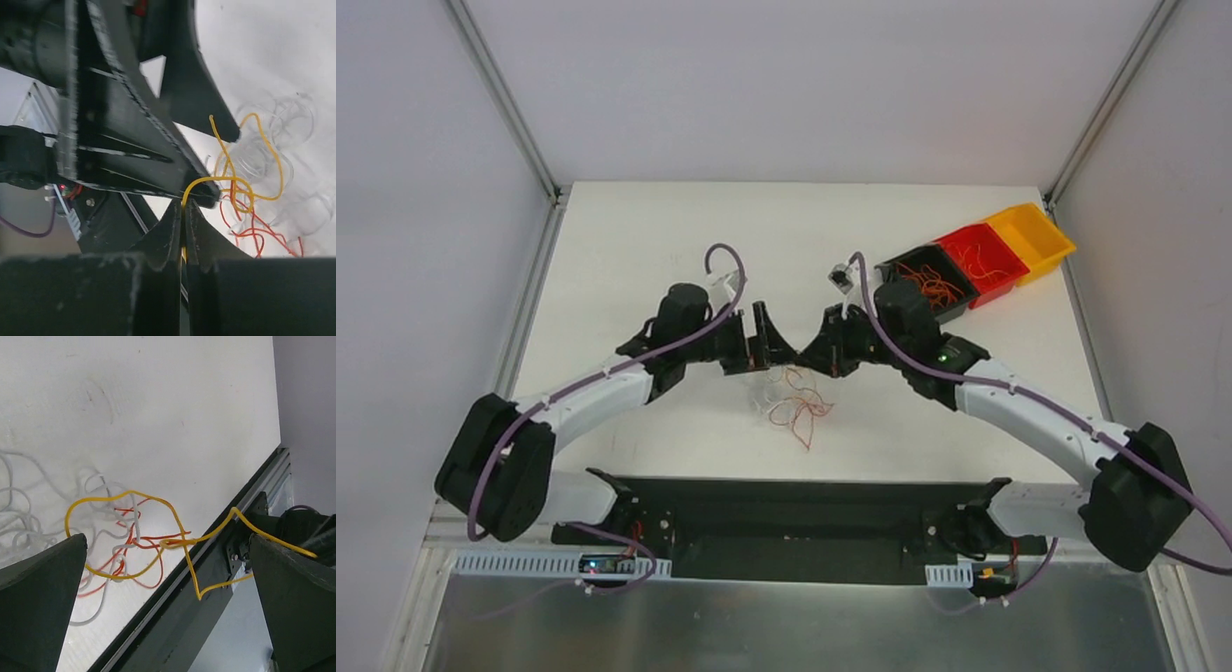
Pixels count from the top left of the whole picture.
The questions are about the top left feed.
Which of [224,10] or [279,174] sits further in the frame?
[224,10]

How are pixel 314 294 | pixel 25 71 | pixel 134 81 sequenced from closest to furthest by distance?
1. pixel 314 294
2. pixel 134 81
3. pixel 25 71

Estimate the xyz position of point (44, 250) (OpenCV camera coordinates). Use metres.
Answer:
(-0.247, 0.165, 0.559)

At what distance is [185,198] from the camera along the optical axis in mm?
140

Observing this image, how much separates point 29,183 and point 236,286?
0.443 meters

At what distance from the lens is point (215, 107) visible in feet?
0.724

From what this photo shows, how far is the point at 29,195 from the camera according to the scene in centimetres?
62.8

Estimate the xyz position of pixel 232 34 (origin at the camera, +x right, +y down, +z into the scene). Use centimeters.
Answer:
(8.3, -17.1, 34.5)

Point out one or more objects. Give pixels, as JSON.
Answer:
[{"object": "yellow cable", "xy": [208, 178]}]

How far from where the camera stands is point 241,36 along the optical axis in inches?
13.25

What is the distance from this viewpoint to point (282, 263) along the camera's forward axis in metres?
0.032

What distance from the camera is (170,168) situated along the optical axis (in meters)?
0.145

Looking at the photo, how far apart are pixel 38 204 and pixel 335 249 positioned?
0.558m

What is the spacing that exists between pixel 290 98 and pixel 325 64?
4.6 cm

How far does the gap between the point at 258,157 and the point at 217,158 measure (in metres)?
0.052

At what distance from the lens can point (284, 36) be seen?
0.301 meters

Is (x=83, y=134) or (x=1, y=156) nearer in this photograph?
(x=83, y=134)

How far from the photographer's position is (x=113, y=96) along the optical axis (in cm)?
13.5
